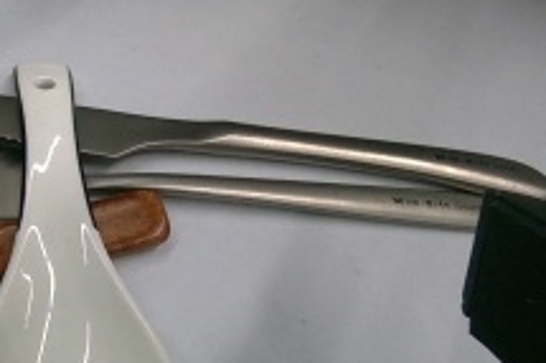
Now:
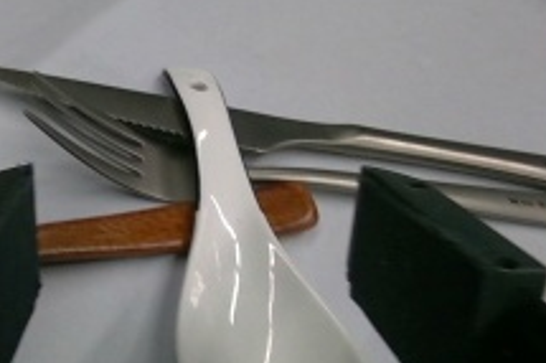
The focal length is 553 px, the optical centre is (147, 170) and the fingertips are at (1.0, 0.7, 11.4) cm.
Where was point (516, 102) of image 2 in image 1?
[415, 89]
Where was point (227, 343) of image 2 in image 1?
out of view
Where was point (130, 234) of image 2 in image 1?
out of view
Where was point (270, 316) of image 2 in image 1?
[85, 354]
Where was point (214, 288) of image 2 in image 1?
[21, 326]
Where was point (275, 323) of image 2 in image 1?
[89, 362]
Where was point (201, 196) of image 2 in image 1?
[24, 214]
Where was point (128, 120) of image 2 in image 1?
out of view
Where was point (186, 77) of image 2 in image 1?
[34, 74]
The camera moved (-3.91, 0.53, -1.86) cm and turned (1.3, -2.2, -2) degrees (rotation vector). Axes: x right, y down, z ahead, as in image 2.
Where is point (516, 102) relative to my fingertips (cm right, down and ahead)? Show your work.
Match in image 1: (415, 89)
Lens distortion: small
With the camera's turn undone = (415, 89) rotated by (-1.3, 2.2, 2) degrees = (443, 110)
Shift in x = 443 − 516 = -73 px
Pixels from centre = 443 − 147 = 296 px
Depth = (focal length × move right − pixels from centre × move ahead) ÷ shift = (553 × (-3.91) − 296 × (-1.86)) ÷ (-73) = (-2162.23 − (-550.56)) ÷ (-73) = -1611.67 ÷ (-73) = 22.1 cm
Right of the camera ≈ 14.9 cm
Down from the camera ≈ -2.7 cm
From the fingertips = (right, down, depth) − fingertips = (14.9, -2.7, 22.1) − (1.0, 0.7, 11.4) = (13.9, -3.4, 10.7) cm
Between the fingers? no
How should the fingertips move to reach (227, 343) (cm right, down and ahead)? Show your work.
Match in image 1: out of view, so can't triangulate
Depth by eye ≈ 12.6 cm
Right of the camera = (x − centre x) × depth ÷ focal length = (227 − 147) × 12.6 ÷ 553 = 1.8 cm
Down from the camera = (y − centre y) × depth ÷ focal length = (343 − 170) × 12.6 ÷ 553 = 3.9 cm
From the fingertips = (right, down, depth) − fingertips = (1.8, 3.9, 12.6) − (1.0, 0.7, 11.4) = (0.8, 3.2, 1.2) cm
Between the fingers? no
